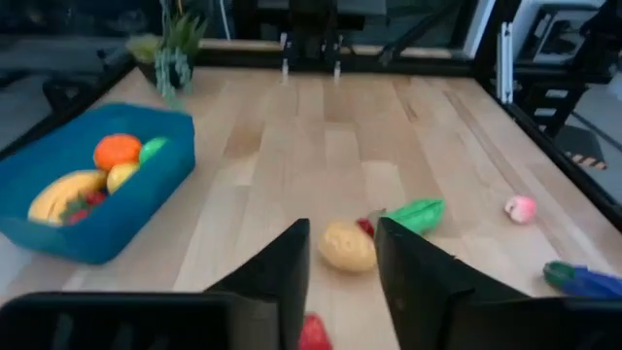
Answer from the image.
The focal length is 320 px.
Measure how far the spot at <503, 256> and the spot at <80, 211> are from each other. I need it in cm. About 41.9 cm, straight-line.
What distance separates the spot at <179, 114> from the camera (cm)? Its depth is about 36.5 cm.
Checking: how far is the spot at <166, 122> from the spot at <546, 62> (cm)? Estimated: 79.3 cm.
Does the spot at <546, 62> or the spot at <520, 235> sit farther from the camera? The spot at <546, 62>, by depth.
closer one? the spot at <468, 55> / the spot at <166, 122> I'd say the spot at <166, 122>.
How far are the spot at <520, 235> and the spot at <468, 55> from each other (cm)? About 49.3 cm.
